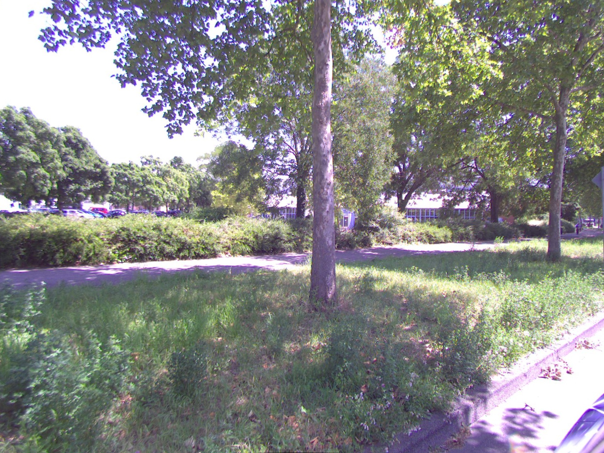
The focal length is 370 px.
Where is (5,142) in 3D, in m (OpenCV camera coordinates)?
(-22.10, -6.00, 27.75)

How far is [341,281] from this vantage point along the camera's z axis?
7795 millimetres

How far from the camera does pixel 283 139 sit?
929 centimetres

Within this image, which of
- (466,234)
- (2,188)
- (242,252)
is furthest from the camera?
(2,188)

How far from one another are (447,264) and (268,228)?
256 inches

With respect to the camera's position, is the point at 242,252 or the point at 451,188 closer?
the point at 242,252

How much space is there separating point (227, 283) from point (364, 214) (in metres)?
11.1

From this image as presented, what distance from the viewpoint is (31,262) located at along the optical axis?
971 cm

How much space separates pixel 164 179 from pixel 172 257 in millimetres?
59223

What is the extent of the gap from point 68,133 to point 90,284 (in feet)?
118

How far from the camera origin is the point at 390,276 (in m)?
8.70

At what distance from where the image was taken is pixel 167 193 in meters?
59.8

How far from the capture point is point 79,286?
6576 mm

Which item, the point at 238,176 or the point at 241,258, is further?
the point at 238,176

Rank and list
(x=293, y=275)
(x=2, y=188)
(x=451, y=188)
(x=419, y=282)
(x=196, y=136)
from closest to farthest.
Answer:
(x=419, y=282), (x=293, y=275), (x=196, y=136), (x=2, y=188), (x=451, y=188)

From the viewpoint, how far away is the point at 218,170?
20.3 meters

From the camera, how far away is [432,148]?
15.9 metres

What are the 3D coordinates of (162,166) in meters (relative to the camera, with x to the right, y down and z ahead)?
(-23.52, -9.67, 62.78)

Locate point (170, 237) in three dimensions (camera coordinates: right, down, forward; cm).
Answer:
(-411, 32, 1165)

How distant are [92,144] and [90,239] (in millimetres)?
35163

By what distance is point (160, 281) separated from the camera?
24.1 ft

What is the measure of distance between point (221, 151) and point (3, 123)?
2278cm

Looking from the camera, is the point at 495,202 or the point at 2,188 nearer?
the point at 2,188
